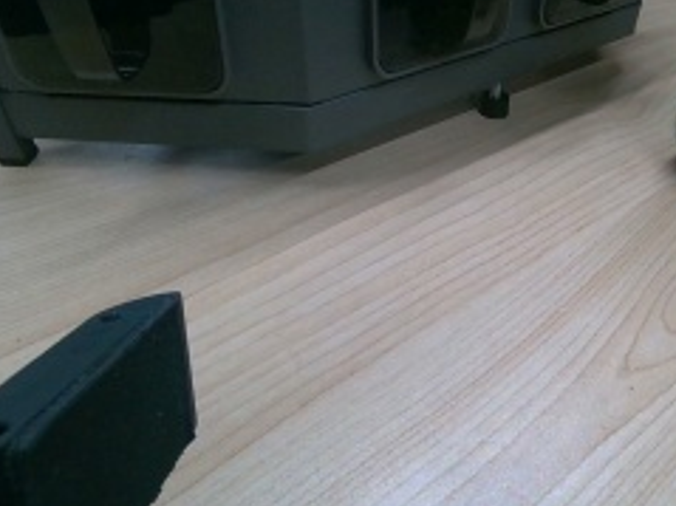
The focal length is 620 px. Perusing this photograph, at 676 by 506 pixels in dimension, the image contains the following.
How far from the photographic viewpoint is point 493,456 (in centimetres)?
15.5

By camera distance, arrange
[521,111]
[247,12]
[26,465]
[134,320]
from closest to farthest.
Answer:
[26,465], [134,320], [247,12], [521,111]

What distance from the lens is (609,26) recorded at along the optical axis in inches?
14.17

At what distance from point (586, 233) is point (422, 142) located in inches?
3.67

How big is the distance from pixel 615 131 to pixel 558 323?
157 mm

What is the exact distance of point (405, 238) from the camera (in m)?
0.23

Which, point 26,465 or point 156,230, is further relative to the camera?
point 156,230

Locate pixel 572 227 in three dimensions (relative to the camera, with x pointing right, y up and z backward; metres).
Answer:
(0.093, 0.010, -0.236)

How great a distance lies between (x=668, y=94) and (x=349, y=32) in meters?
0.22

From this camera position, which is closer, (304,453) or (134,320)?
(134,320)

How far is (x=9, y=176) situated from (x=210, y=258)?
10.7 cm

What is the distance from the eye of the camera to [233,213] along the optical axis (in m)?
0.25

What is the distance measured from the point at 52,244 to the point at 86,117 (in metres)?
0.06

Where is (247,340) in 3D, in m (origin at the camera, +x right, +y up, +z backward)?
(-0.027, -0.027, -0.192)

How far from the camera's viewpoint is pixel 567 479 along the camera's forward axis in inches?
5.84

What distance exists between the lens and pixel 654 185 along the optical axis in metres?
0.26

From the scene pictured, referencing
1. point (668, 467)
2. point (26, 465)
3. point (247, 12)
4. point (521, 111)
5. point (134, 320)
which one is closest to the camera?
point (26, 465)

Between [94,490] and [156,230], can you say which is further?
[156,230]

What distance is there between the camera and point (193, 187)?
0.26 metres

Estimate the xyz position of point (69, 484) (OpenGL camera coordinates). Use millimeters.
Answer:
(-27, -23, -63)

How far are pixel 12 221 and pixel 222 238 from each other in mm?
81

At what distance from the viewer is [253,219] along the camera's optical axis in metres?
0.24

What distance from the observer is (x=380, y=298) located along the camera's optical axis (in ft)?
0.67
